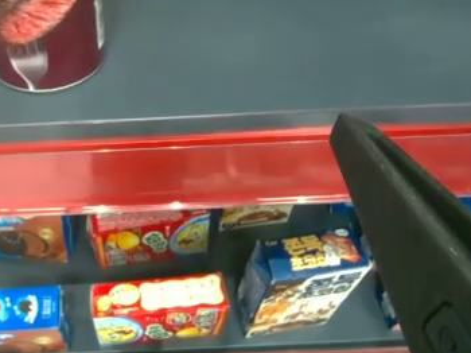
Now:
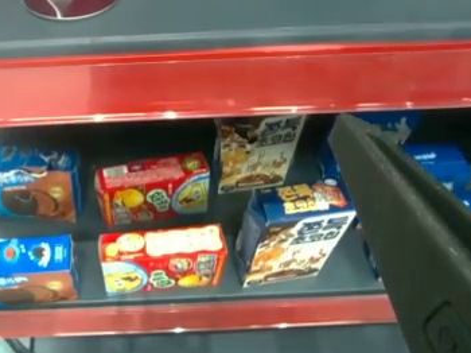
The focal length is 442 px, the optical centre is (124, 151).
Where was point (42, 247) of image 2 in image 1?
[29, 300]
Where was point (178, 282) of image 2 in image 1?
[176, 334]
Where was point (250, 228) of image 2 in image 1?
[254, 282]
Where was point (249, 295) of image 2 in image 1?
[254, 347]
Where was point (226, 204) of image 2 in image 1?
[227, 244]
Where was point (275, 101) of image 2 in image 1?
[286, 189]
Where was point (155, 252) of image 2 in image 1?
[151, 306]
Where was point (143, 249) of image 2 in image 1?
[138, 303]
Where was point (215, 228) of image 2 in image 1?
[216, 278]
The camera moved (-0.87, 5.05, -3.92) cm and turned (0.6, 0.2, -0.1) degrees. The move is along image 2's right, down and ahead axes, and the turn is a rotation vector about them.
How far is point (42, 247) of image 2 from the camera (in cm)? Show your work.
Same point in image 1: (29, 300)
Lens distortion: small
Corrected for the turn = (29, 300) rotated by (-0.6, -0.2, 0.1) degrees = (27, 305)
Parallax in y = 305 − 247 = 58 px
Pixels from centre = 305 − 151 = 154 px
Depth = (focal length × move down − pixels from centre × move ahead) ÷ parallax = (442 × 5.05 − 154 × (-3.92)) ÷ 58 = (2232.1 − (-603.68)) ÷ 58 = 2835.78 ÷ 58 = 48.9 cm
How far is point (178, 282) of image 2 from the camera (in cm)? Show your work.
Same point in image 1: (176, 334)
Lens distortion: small
Corrected for the turn = (176, 334) rotated by (-0.6, -0.2, 0.1) degrees = (174, 339)
Parallax in y = 339 − 282 = 57 px
Pixels from centre = 339 − 151 = 188 px
Depth = (focal length × move down − pixels from centre × move ahead) ÷ parallax = (442 × 5.05 − 188 × (-3.92)) ÷ 57 = (2232.1 − (-736.96)) ÷ 57 = 2969.06 ÷ 57 = 52.1 cm
